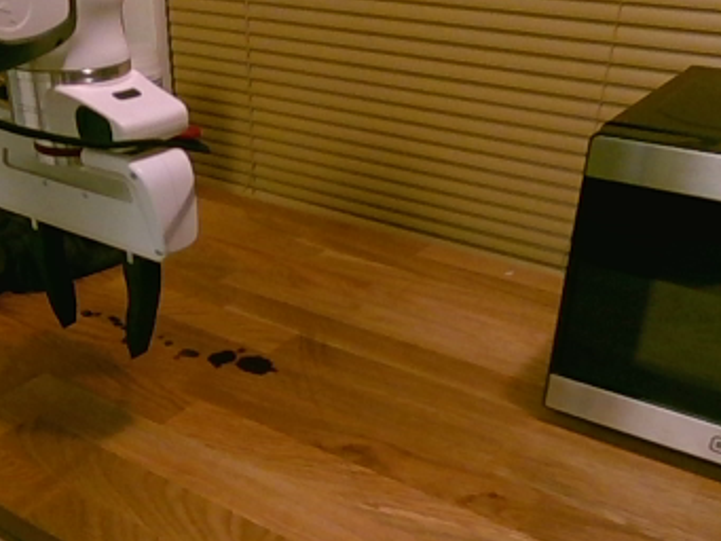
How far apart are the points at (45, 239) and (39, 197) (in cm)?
4.1
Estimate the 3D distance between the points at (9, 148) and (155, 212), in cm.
16.2
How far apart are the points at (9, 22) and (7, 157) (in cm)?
18.8
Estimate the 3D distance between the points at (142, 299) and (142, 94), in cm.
14.9
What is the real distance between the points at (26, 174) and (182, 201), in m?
0.146
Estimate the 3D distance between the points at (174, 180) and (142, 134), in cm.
3.8
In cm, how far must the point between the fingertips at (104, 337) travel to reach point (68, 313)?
4.1
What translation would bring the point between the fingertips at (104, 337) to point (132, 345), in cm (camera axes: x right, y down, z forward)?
3.0, 0.8, -3.7
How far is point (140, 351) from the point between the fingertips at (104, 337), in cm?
4.9
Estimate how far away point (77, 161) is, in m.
0.592
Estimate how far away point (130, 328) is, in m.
0.646
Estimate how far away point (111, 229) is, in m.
0.599
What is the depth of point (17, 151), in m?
0.634
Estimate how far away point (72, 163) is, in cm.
60.0
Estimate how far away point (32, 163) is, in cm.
62.9
